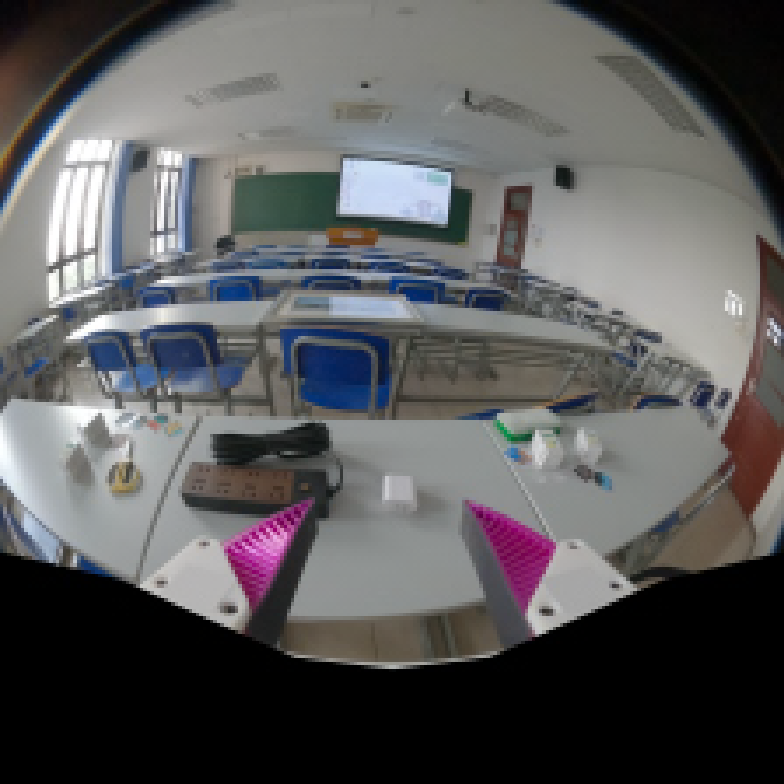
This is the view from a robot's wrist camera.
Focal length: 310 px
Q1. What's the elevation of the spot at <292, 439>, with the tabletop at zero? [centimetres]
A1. Its height is 4.7 cm.

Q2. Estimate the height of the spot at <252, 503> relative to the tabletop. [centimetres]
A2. It's 2.9 cm up.

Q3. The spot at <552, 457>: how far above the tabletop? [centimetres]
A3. Its height is 2.9 cm.

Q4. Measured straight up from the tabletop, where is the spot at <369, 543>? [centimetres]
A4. Its height is 0.0 cm.

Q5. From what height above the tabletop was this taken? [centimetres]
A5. The camera is at 36.8 cm.

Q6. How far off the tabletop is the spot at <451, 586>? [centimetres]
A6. Its height is 0.0 cm.

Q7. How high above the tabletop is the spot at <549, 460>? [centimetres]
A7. It's 2.2 cm up.

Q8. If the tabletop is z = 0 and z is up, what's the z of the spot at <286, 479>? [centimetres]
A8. It's 3.1 cm up.

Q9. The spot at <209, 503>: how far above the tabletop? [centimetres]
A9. It's 1.9 cm up.

